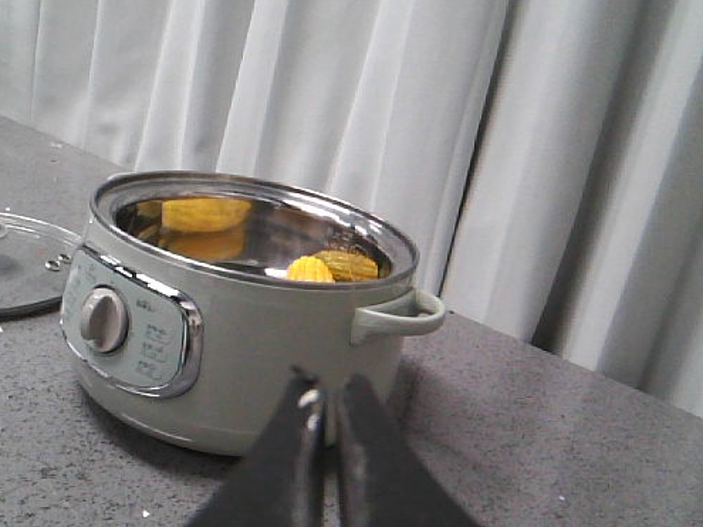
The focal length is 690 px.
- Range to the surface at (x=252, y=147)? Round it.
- 93 centimetres.
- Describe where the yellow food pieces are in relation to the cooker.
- The yellow food pieces are inside the cooker.
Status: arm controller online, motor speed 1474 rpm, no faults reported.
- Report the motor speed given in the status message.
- 1474 rpm
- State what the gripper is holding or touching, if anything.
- Nothing
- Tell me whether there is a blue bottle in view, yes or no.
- No, there is no blue bottle in view.
